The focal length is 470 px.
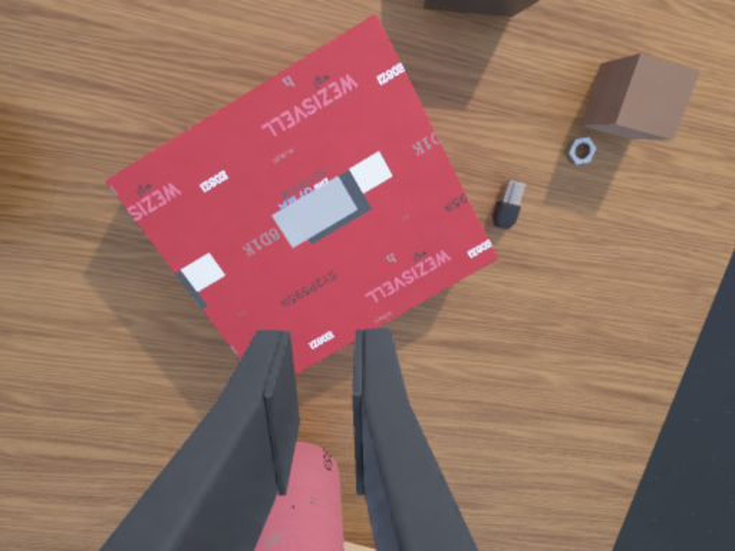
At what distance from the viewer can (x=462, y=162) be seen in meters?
0.313

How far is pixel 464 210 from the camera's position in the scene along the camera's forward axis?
0.893 ft

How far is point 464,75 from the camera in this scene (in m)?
0.297

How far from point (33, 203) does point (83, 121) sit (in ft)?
0.201

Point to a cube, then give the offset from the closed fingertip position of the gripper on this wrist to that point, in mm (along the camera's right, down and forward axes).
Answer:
[639,98], offset (166, -123, 176)

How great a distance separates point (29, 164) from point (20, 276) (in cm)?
7.3

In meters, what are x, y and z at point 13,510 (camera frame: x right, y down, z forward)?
(-0.264, 0.175, 0.353)

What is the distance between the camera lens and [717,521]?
4.181 feet

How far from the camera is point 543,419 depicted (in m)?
0.378

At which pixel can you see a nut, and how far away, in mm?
(586, 152), 315 mm

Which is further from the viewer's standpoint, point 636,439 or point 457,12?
point 636,439

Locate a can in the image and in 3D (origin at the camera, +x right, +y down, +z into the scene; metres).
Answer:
[306,505], at (-0.038, 0.144, 0.296)

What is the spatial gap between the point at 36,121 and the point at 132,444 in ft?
0.745

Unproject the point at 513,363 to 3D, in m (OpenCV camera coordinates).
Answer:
(0.111, 0.067, 0.361)

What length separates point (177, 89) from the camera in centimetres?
28.3

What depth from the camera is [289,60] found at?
11.21 inches

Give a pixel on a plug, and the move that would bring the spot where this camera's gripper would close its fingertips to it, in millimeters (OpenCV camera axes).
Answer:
(508, 204), offset (102, -68, 215)

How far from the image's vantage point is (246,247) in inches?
10.46

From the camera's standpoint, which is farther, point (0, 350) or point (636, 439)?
point (636, 439)

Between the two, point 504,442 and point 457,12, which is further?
point 504,442

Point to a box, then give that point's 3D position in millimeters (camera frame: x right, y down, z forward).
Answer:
[310,203], at (-31, -40, 262)

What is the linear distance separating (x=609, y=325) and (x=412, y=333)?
0.152 m
